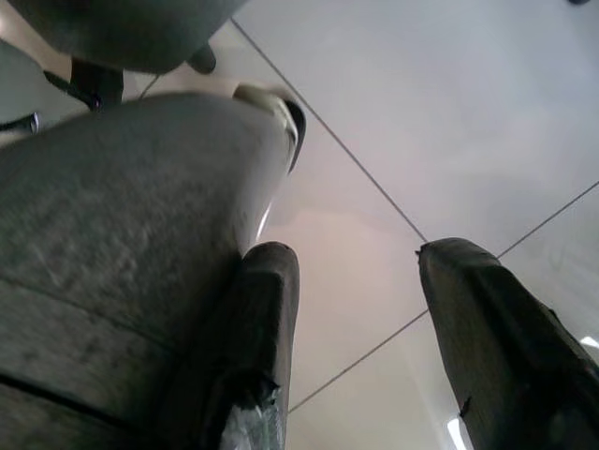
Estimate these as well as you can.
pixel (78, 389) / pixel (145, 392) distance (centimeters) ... 1.3
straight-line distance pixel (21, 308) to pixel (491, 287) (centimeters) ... 8.9
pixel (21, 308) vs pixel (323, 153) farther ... pixel (323, 153)
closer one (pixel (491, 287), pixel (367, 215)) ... pixel (491, 287)
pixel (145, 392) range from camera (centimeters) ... 7.7
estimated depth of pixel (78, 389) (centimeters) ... 7.0
